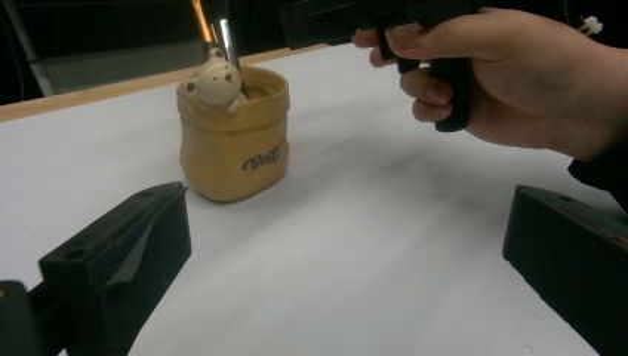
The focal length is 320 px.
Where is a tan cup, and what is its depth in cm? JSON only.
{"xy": [234, 144], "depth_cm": 21.2}
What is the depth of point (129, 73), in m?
1.563
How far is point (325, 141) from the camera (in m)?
0.324
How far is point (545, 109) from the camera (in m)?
0.202
